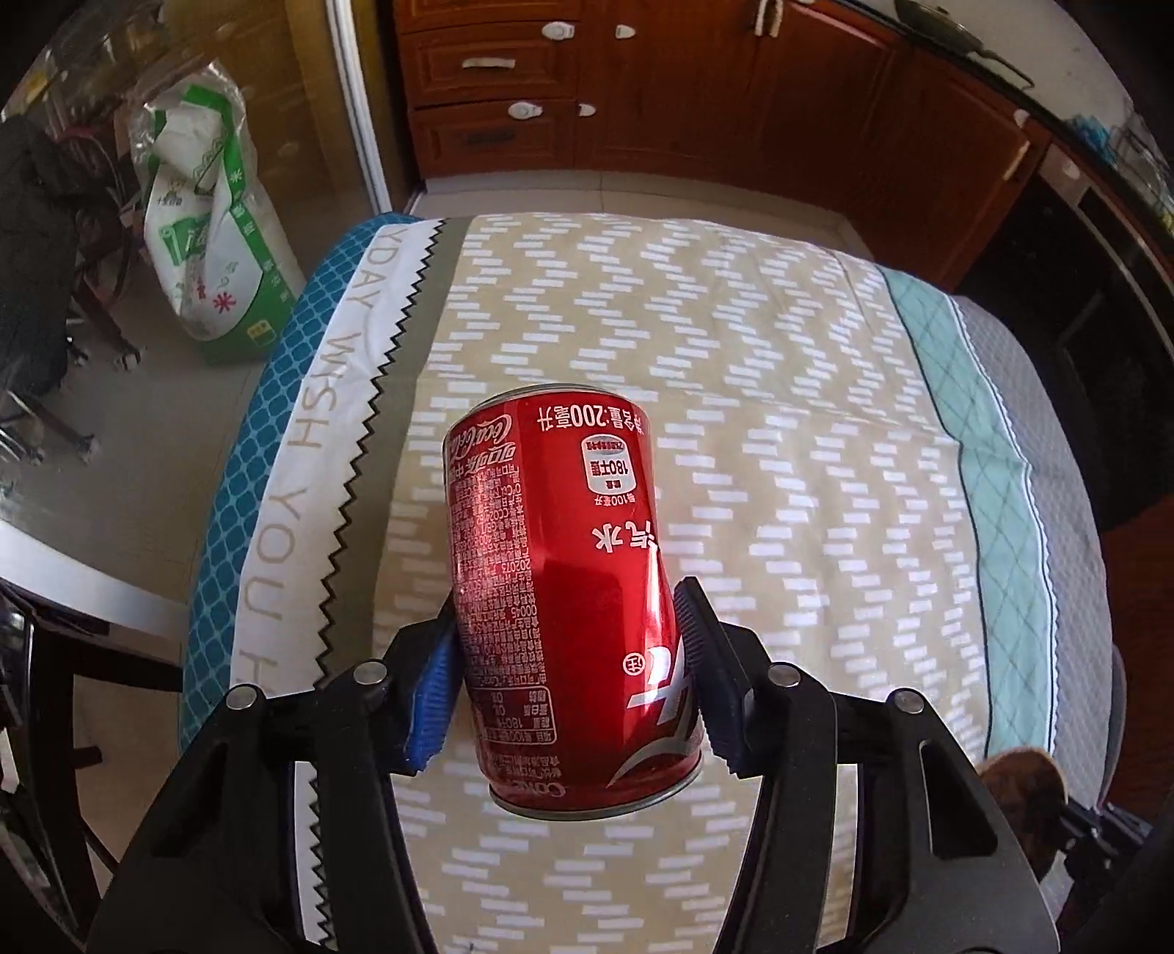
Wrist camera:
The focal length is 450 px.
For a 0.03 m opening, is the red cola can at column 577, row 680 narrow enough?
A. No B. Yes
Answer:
A
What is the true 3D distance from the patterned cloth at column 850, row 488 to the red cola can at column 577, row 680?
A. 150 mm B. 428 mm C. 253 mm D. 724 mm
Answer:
A
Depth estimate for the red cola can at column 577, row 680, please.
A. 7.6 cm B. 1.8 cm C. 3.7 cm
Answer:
A
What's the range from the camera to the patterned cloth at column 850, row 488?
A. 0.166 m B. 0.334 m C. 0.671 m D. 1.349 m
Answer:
A
